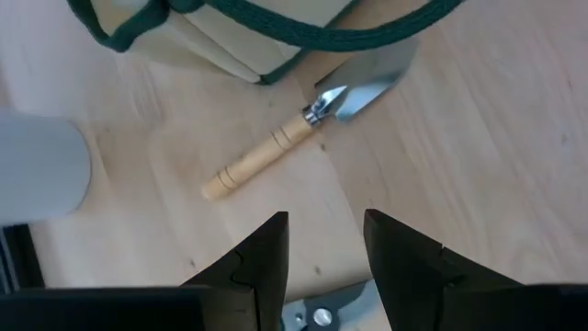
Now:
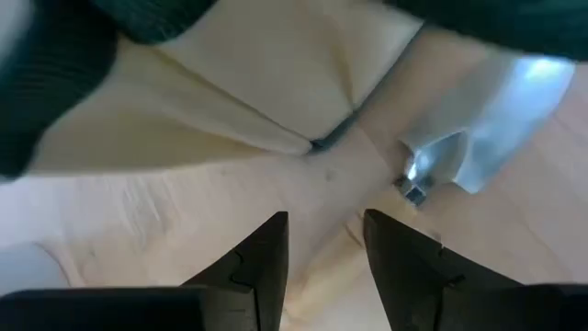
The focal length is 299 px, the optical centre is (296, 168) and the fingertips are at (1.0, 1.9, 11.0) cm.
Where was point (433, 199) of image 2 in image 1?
[322, 123]
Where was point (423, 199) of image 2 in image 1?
[315, 121]
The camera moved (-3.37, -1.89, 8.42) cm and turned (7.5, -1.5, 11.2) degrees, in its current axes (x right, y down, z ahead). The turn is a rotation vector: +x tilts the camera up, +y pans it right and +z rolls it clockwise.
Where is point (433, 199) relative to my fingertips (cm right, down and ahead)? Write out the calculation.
In image 1: (322, 123)
Lens distortion: small
Without the rotation = (322, 123) rotated by (-7.5, 1.5, -11.2) degrees = (324, 157)
Disparity in x = 324 - 433 = -109 px
Pixels from centre = 324 - 296 = 28 px
Depth = (focal length × move right - pixels from centre × move ahead) / disparity = (299 × (-3.37) - 28 × 8.42) / (-109) = (-1007.63 - 235.76) / (-109) = -1243.39 / (-109) = 11.4 cm
Right of the camera = (x - centre x) × depth / focal length = (433 - 296) × 11.4 / 299 = 5.2 cm
Down from the camera = (y - centre y) × depth / focal length = (199 - 168) × 11.4 / 299 = 1.2 cm
From the fingertips = (right, down, depth) - fingertips = (5.2, 1.2, 11.4) - (1.0, 1.9, 11.0) = (4.2, -0.7, 0.4) cm
Would the fingertips close on that exact spot? maybe
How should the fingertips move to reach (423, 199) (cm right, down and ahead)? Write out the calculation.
In image 1: (315, 121)
Lens distortion: small
Without the rotation = (315, 121) rotated by (-7.5, 1.5, -11.2) degrees = (317, 157)
Disparity in x = 317 - 423 = -106 px
Pixels from centre = 317 - 296 = 21 px
Depth = (focal length × move right - pixels from centre × move ahead) / disparity = (299 × (-3.37) - 21 × 8.42) / (-106) = (-1007.63 - 176.82) / (-106) = -1184.45 / (-106) = 11.2 cm
Right of the camera = (x - centre x) × depth / focal length = (423 - 296) × 11.2 / 299 = 4.8 cm
Down from the camera = (y - centre y) × depth / focal length = (199 - 168) × 11.2 / 299 = 1.2 cm
From the fingertips = (right, down, depth) - fingertips = (4.8, 1.2, 11.2) - (1.0, 1.9, 11.0) = (3.8, -0.7, 0.2) cm
Would the fingertips close on that exact spot? maybe
